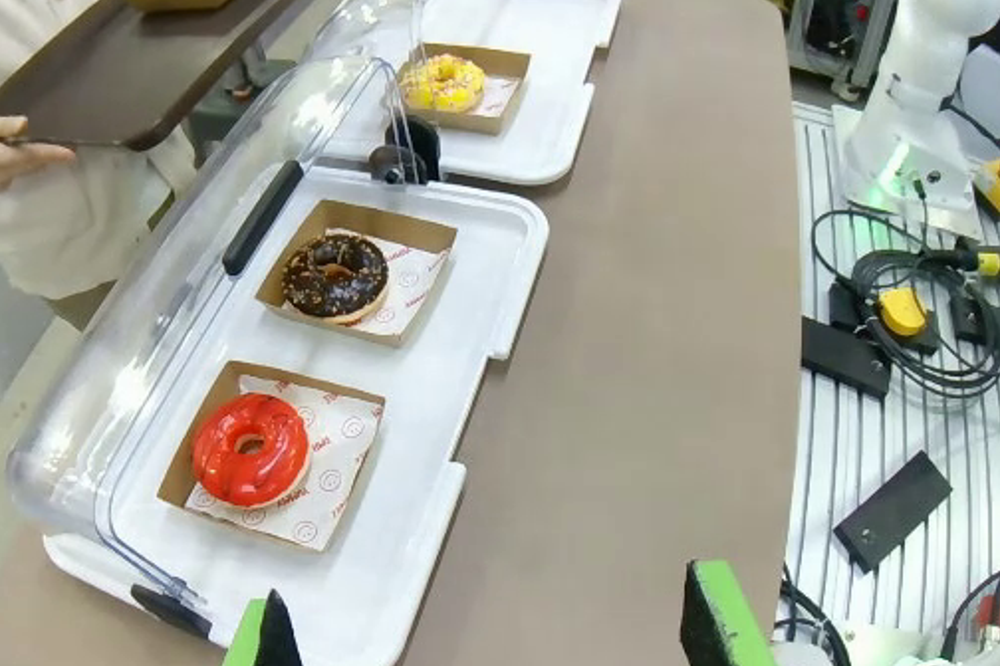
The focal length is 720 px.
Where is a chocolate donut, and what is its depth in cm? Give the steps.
Pixel: (338, 274)
Edges: (284, 278), (387, 278)
Span in pixels = 387 - 284 = 103 px
Actual span: about 9.1 cm
Distance = focal length * actual span / span in pixels = 720 * 9.1 / 103 = 63.6 cm
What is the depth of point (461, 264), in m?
0.637
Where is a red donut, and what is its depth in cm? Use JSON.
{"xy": [250, 452], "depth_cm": 53.1}
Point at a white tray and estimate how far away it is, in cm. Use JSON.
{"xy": [356, 593], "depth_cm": 48.6}
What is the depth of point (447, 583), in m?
0.496
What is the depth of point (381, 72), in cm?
58.0
